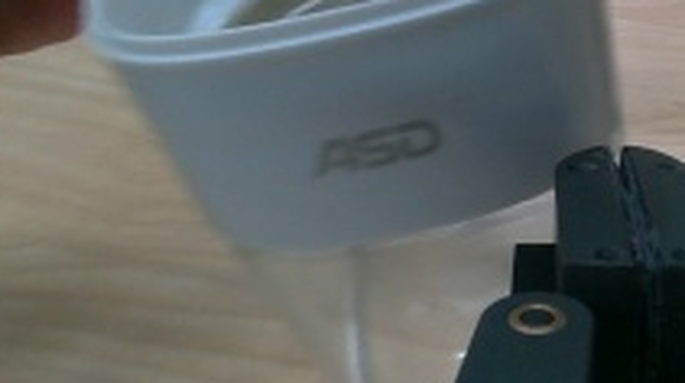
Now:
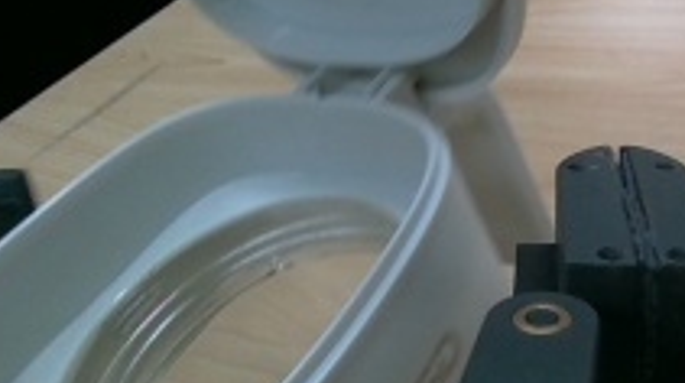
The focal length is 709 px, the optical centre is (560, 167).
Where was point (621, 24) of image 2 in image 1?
out of view
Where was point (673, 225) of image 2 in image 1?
on the gripper
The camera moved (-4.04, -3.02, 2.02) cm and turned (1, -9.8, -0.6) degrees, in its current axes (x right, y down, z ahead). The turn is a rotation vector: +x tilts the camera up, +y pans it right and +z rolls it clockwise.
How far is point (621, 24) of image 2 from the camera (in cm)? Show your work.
Same point in image 1: out of view, so can't triangulate
Estimated depth ≈ 32.4 cm
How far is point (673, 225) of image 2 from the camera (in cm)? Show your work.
Same point in image 1: it moves with the camera, so can't triangulate
Estimated depth ≈ 8.8 cm
